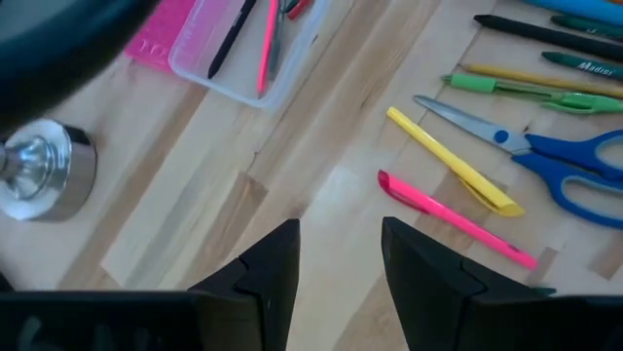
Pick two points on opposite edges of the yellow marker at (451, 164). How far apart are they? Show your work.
Actual size ≈ 13.4 cm
Edges: (387, 112), (515, 216)
Size in the image = sqrt((515 - 387)^2 + (216 - 112)^2) = 165 px
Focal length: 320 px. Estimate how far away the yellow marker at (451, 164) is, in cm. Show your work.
Depth = focal length * actual size / size in the image = 320 * 13.4 / 165 = 26.0 cm
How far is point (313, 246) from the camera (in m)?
0.29
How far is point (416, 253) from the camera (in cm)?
7.7
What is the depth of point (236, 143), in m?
0.34
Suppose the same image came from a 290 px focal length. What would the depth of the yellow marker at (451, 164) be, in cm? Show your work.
Depth = focal length * actual size / size in the image = 290 * 13.4 / 165 = 23.6 cm
